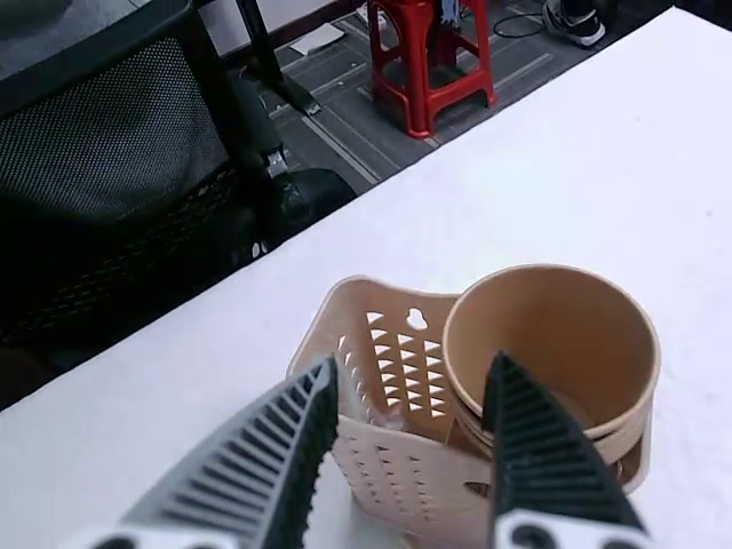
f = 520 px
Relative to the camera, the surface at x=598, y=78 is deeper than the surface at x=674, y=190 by 10.5 centimeters.
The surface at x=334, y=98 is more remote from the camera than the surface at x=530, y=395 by 179.3 centimeters.
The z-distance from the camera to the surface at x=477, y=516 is 26.0 centimeters.
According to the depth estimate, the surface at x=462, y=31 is 170.8 centimeters from the camera.
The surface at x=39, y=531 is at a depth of 37.8 centimeters.
